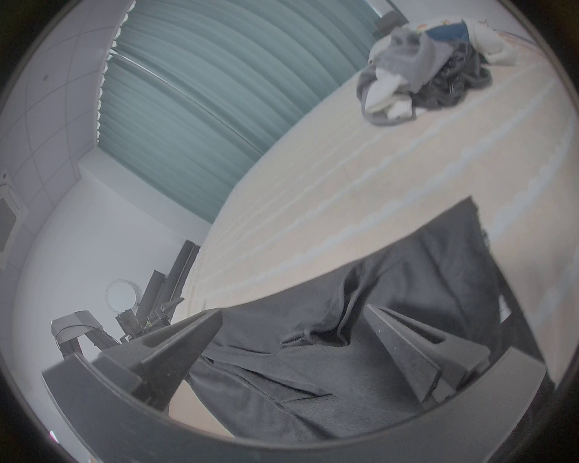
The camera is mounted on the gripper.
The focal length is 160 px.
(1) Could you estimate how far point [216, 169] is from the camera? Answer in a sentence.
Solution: Point [216, 169] has a depth from the camera of 172.6 centimeters.
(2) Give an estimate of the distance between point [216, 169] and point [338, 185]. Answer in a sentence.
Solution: The estimated distance from point [338, 185] to point [216, 169] is 188.8 centimeters.
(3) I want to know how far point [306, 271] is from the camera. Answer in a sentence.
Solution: The depth at point [306, 271] is 20.0 centimeters.
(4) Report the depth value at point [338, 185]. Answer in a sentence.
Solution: Point [338, 185] appears at a camera distance of 24.7 centimeters.
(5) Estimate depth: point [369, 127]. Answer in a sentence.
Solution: From the lens, point [369, 127] is about 26.7 centimeters away.
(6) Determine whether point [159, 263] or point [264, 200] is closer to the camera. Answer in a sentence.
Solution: Comparing how far point [159, 263] and point [264, 200] are from the camera, the nearer is point [264, 200].
